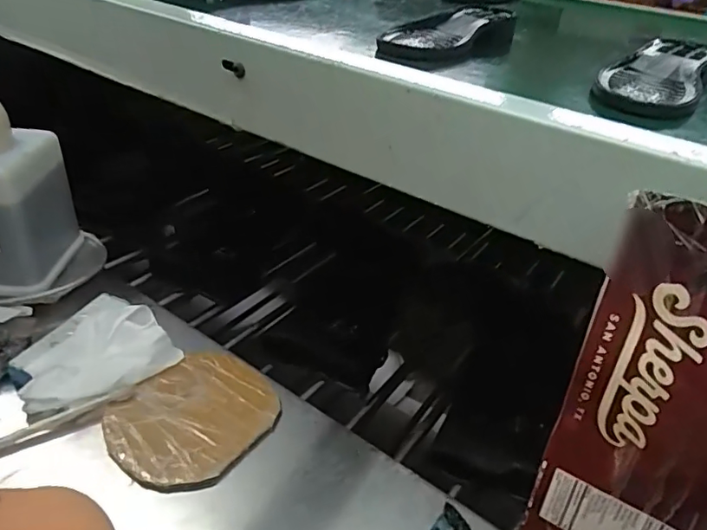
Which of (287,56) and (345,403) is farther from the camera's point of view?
(345,403)

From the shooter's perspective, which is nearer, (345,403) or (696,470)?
(696,470)

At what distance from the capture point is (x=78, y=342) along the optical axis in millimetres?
567

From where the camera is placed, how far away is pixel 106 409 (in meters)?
0.517

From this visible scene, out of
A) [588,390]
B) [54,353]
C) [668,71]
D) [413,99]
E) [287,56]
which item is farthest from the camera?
[54,353]

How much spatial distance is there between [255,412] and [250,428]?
0.062 feet

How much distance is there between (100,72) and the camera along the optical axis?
1.878ft

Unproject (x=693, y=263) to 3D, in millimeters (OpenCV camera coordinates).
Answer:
(180, -1, 272)

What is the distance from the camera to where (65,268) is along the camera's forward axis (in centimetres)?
67.8

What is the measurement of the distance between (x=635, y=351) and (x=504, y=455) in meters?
0.256

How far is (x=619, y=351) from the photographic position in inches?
11.94

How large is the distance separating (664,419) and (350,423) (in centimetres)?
34.3

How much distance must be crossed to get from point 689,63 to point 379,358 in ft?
1.406

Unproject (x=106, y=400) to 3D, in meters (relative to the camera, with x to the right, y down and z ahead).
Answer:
(-0.242, 0.133, 0.519)

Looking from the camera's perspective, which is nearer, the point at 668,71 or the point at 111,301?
the point at 668,71

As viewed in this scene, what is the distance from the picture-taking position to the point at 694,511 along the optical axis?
301mm

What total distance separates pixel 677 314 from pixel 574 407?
0.087 m

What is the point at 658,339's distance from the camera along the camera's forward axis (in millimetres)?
292

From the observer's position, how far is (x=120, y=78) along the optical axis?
56.0cm

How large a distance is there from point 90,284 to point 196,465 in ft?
1.186

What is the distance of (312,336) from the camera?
63.2 centimetres

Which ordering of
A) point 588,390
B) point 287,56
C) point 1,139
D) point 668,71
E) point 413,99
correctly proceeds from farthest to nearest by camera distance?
point 1,139 → point 668,71 → point 287,56 → point 413,99 → point 588,390

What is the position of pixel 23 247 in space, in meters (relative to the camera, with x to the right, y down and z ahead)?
(-0.378, -0.021, 0.606)
